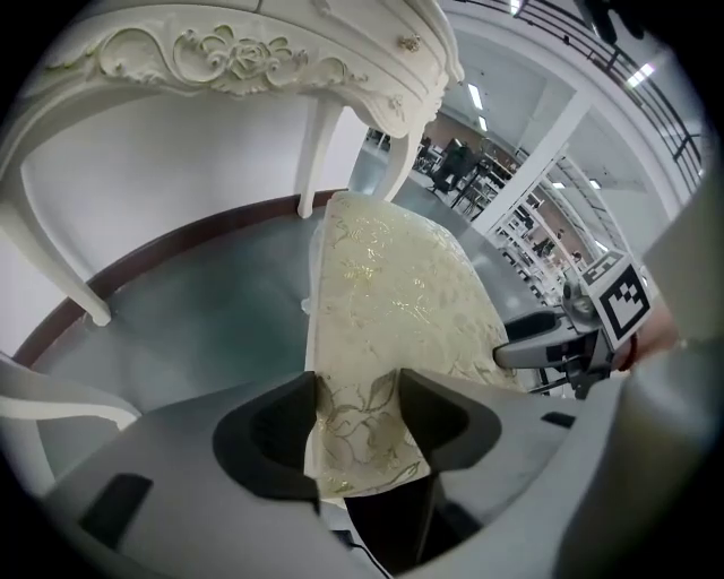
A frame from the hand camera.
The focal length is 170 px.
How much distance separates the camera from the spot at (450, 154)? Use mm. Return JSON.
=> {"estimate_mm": 2130}
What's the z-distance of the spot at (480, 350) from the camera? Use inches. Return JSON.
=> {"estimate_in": 5.1}
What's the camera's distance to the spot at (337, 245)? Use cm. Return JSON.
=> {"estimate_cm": 13.7}
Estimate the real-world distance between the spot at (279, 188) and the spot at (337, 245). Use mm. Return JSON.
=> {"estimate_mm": 737}
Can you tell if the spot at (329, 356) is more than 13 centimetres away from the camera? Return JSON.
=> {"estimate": false}
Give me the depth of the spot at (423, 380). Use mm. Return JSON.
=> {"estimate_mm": 75}
